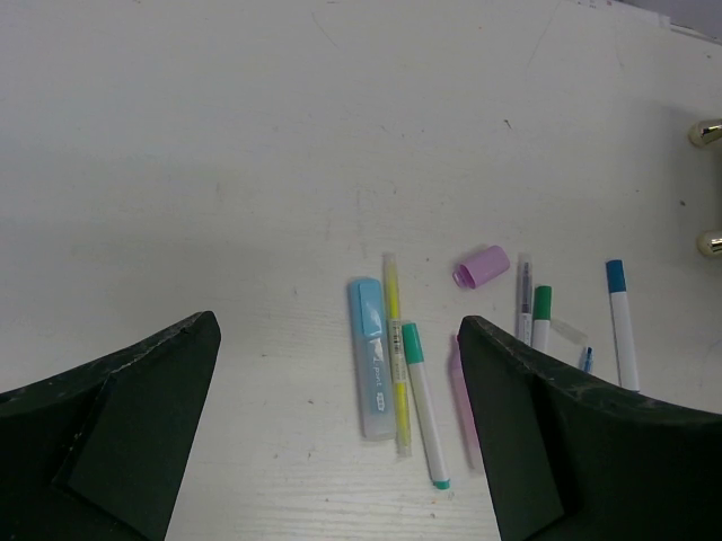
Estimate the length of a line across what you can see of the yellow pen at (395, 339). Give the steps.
Physical size ≈ 15.4 cm
Endpoints: (388, 253), (406, 455)
Size in pixels = √((406 - 388)² + (455 - 253)²) = 203 px
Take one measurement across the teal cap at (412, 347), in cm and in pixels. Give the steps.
Physical size ≈ 2.9 cm
Endpoints: (409, 324), (415, 362)
Size in pixels = √((415 - 409)² + (362 - 324)²) = 38 px
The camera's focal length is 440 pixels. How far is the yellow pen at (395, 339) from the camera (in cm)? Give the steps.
Distance from the camera = focal length × physical size / size in pixels = 440 × 15.4 / 203 = 33.4 cm
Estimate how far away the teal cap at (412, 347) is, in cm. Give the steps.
Distance from the camera = focal length × physical size / size in pixels = 440 × 2.9 / 38 = 33.6 cm
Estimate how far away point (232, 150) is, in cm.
34.7
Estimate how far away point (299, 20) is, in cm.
39.0
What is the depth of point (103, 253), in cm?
30.8
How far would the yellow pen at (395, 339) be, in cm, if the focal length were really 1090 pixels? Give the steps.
Distance from the camera = focal length × physical size / size in pixels = 1090 × 15.4 / 203 = 82.7 cm
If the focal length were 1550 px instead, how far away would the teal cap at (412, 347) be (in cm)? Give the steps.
Distance from the camera = focal length × physical size / size in pixels = 1550 × 2.9 / 38 = 118.3 cm
